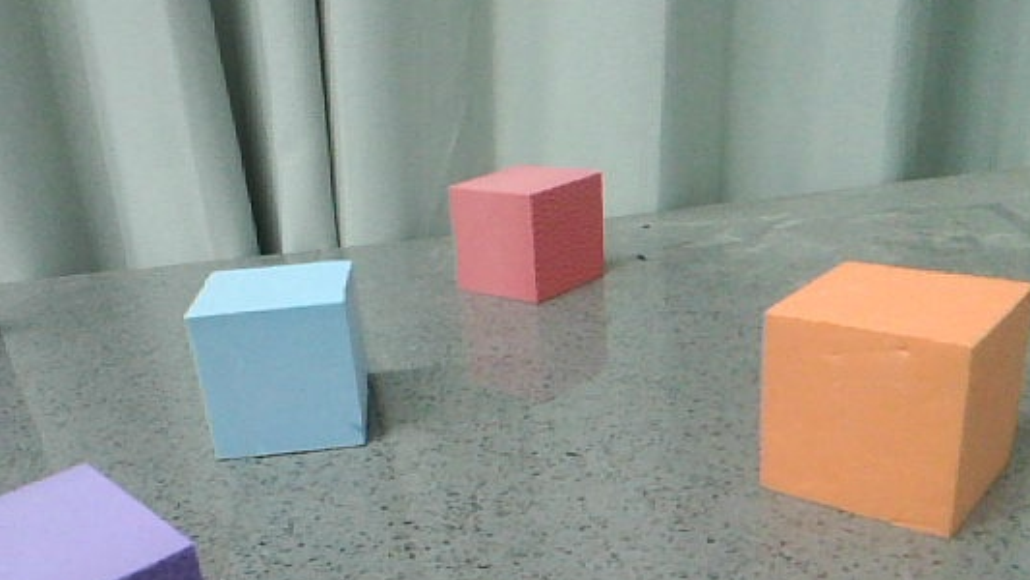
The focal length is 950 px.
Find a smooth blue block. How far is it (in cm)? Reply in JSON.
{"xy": [271, 329], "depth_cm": 35.8}
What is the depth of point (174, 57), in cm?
62.2
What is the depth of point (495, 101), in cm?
69.4
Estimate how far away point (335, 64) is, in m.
0.637
